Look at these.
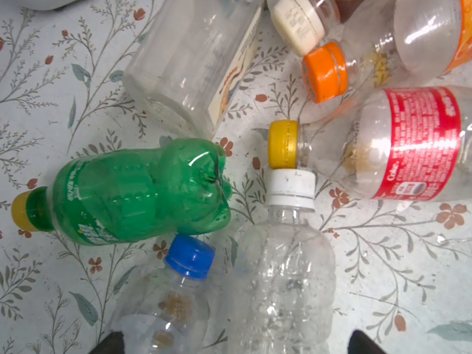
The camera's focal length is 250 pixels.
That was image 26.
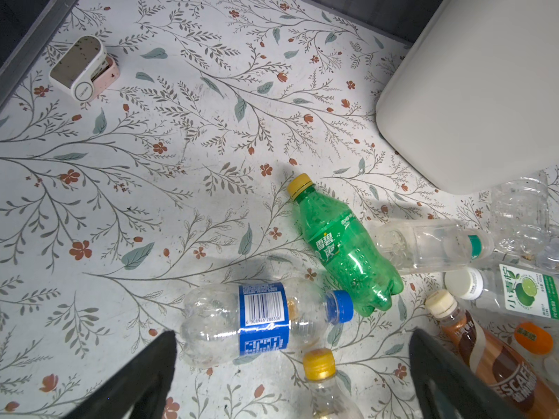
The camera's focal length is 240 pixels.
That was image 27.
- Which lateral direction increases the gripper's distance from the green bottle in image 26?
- right
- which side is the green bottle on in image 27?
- right
